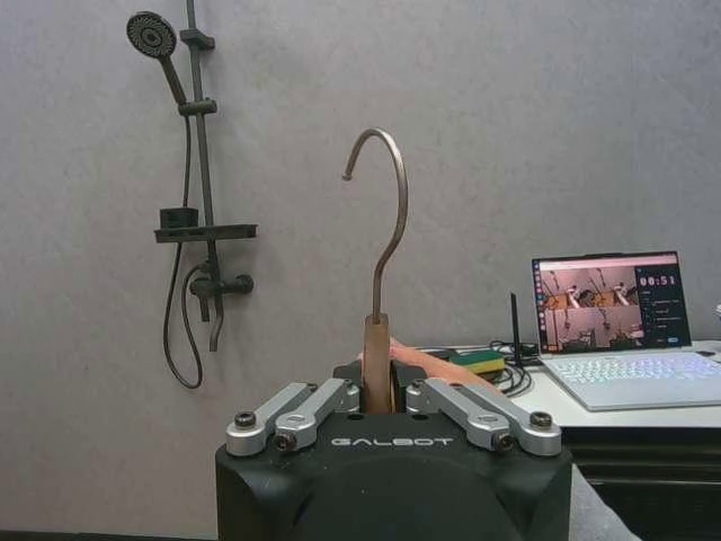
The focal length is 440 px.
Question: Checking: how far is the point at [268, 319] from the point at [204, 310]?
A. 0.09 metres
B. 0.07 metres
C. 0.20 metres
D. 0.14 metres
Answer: C

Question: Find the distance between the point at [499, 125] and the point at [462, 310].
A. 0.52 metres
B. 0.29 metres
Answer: A

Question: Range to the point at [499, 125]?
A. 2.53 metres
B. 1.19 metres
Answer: B

